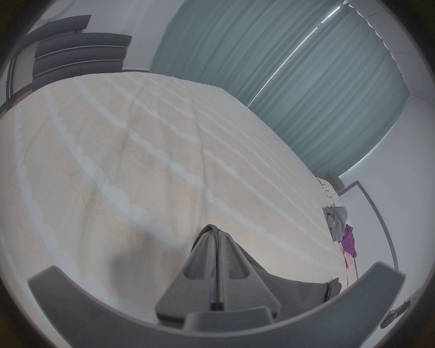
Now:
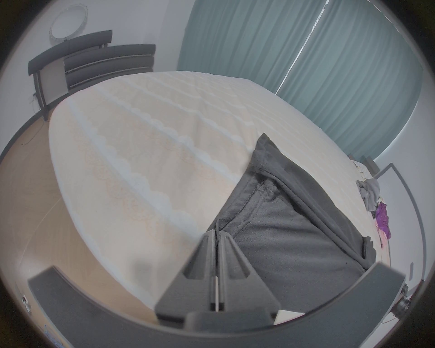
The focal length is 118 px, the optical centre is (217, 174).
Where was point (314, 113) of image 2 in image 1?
[285, 129]
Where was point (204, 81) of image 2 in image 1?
[155, 88]
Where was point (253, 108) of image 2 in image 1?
[213, 135]
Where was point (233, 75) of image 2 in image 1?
[207, 80]
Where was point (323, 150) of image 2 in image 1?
[294, 182]
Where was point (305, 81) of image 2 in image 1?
[280, 96]
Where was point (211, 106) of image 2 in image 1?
[136, 145]
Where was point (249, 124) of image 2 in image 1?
[195, 179]
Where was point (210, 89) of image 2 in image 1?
[156, 104]
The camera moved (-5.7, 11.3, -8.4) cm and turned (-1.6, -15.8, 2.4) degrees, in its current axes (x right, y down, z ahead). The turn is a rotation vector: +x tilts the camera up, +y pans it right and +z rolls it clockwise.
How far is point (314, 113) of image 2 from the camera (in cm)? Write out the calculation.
Same point in image 1: (285, 129)
Lens distortion: too large to triangulate
Estimated depth ≈ 106.8 cm
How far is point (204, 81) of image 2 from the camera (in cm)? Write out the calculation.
Same point in image 1: (155, 88)
Lens distortion: too large to triangulate
Estimated depth ≈ 37.6 cm
